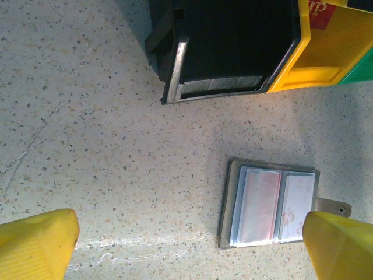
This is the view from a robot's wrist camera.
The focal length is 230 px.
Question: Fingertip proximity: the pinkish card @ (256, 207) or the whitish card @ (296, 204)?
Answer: the pinkish card

